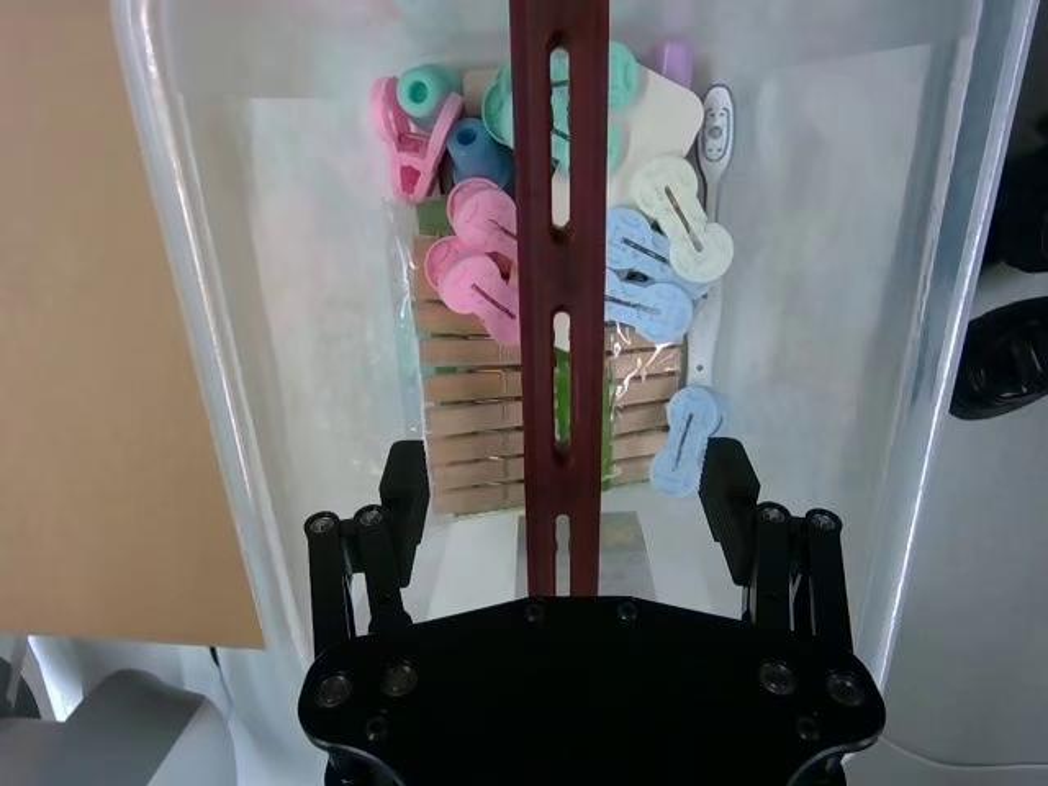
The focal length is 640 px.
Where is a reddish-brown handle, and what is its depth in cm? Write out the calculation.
Pixel: (562, 261)
Opposite edges: (521, 297), (603, 297)
Size in the image = 603 − 521 = 82 px
Actual size ≈ 1.9 cm
Depth = focal length × actual size ÷ size in the image = 640 × 1.9 ÷ 82 = 14.8 cm
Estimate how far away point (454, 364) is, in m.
0.291
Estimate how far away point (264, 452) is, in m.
0.189
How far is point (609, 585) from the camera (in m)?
0.285
